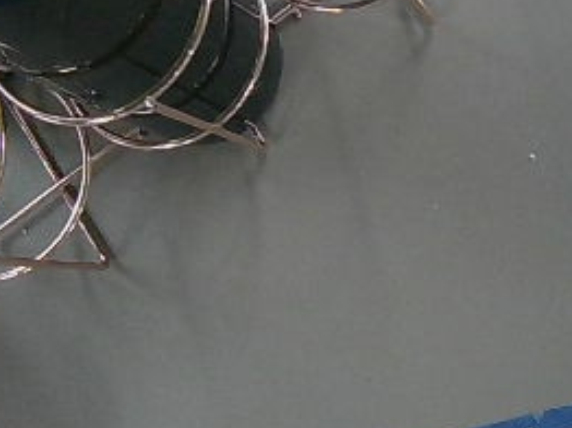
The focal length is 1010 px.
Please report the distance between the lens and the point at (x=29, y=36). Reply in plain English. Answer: It's about 293 mm away.
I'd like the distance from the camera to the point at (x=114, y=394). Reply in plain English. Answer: About 449 mm.
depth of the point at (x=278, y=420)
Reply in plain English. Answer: Close to 426 mm.
